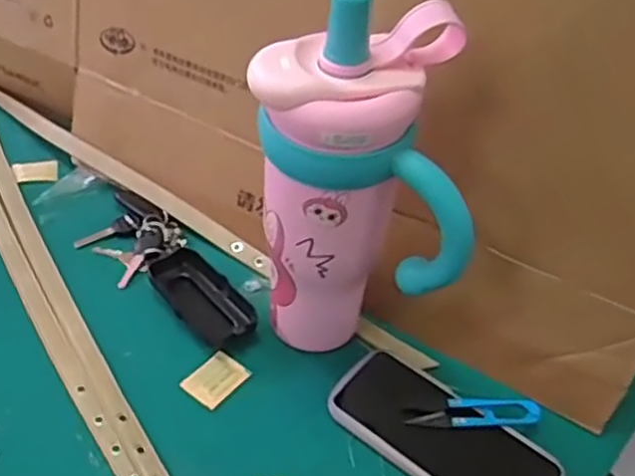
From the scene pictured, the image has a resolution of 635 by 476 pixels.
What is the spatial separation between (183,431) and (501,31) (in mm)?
376

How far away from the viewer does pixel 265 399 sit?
0.56 m

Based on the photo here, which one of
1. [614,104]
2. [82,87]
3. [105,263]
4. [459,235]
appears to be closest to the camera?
[459,235]

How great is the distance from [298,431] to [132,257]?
0.787ft

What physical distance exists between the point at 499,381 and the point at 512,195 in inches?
6.20

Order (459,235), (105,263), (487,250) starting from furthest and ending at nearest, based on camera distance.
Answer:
(105,263) > (487,250) > (459,235)

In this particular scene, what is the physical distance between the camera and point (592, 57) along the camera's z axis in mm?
505

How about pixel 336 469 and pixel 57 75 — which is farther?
pixel 57 75

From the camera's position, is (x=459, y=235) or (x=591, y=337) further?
(x=591, y=337)

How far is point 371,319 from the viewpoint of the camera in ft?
2.06

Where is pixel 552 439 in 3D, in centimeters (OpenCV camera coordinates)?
(18.1, 15.7, 56.0)

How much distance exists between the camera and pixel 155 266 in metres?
0.64

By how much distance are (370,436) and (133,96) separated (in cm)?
39.9

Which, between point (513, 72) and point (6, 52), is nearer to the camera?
point (513, 72)

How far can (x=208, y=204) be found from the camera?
2.270 ft

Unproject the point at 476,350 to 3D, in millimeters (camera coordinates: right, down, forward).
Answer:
(131, 94, 600)

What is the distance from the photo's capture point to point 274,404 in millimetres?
555

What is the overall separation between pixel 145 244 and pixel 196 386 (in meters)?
0.18

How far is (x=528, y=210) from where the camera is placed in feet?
1.83

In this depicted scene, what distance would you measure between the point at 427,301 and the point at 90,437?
0.964 feet

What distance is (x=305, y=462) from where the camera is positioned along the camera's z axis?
1.726ft

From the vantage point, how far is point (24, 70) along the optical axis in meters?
0.77

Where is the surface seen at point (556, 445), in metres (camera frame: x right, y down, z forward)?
(0.182, 0.160, 0.556)
